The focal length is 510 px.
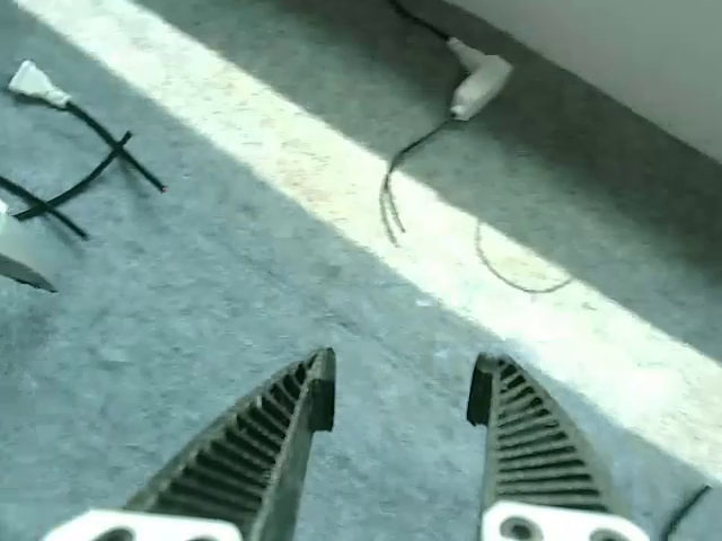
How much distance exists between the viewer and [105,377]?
0.323 meters

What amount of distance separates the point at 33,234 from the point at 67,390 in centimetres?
11.1

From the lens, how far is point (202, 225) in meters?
0.366

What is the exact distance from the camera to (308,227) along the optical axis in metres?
0.377

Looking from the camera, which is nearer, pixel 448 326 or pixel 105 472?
pixel 105 472

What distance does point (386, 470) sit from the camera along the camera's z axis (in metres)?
0.328

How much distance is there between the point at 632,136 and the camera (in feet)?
1.455

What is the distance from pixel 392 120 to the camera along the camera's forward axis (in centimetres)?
41.7

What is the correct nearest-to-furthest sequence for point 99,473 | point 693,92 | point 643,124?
point 99,473, point 693,92, point 643,124

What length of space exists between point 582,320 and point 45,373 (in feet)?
1.212

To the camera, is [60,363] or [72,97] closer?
[60,363]

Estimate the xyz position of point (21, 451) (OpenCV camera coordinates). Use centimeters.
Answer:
(-21.0, 10.8, 30.3)

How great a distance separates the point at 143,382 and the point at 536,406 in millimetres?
288

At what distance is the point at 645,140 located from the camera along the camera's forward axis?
0.445 metres

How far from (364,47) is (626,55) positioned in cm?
21.3

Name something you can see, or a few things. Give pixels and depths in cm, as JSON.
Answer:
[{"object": "pale wall", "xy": [632, 58], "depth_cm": 40.9}]

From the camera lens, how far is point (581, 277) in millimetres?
396

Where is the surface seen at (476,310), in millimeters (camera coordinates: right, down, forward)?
(76, 29, 375)
